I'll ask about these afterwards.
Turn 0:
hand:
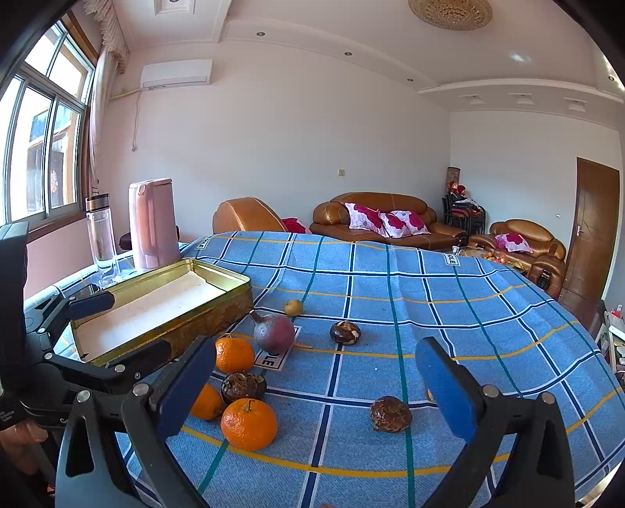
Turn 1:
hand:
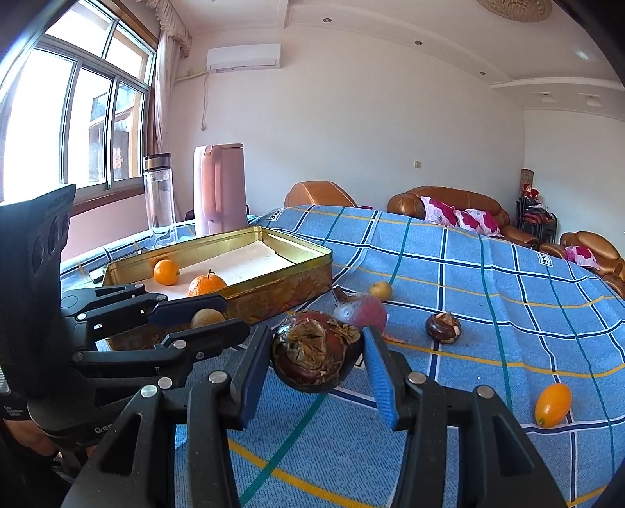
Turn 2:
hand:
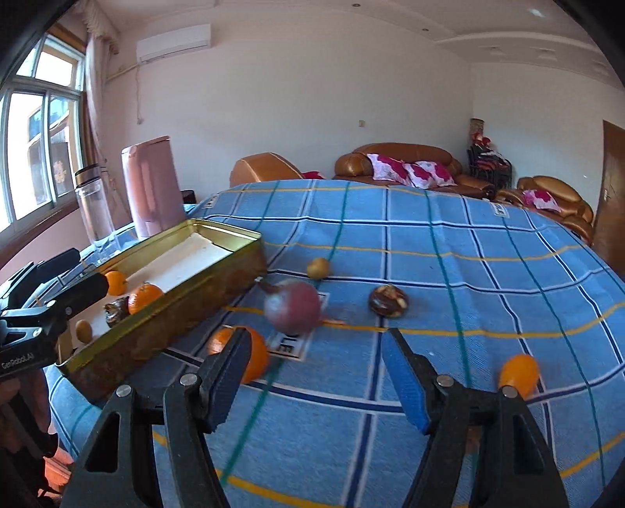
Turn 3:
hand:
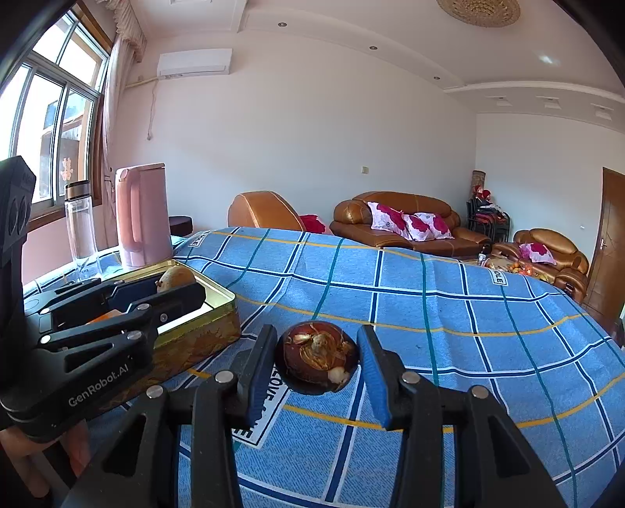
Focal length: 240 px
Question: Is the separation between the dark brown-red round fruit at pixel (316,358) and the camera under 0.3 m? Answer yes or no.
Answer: Yes.

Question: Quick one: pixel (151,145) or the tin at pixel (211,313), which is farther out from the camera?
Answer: Pixel (151,145).

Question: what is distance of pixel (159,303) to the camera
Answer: 0.11 m.

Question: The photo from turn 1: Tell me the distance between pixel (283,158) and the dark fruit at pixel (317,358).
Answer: 2.59 m.

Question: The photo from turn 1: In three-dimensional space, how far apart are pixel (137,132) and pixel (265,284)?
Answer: 2.42 m.

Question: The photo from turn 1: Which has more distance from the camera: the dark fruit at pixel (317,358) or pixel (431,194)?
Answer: Pixel (431,194).

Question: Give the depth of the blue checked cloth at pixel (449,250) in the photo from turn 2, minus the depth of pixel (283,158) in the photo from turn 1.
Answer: -2.04 m.

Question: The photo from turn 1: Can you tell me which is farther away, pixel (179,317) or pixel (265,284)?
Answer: Pixel (265,284).

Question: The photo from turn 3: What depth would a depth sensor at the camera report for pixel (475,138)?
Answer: 3.26 m.

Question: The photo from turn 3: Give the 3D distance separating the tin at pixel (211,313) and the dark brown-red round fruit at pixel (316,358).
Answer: 0.16 m.

